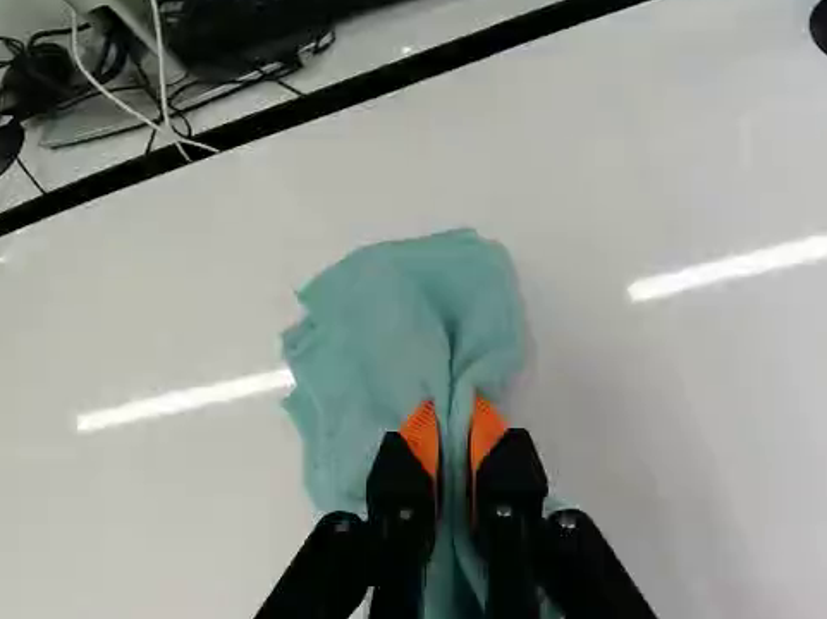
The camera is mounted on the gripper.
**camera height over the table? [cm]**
25.6

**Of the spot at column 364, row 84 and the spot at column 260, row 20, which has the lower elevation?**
spot at column 364, row 84

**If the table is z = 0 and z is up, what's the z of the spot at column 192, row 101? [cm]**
1.5

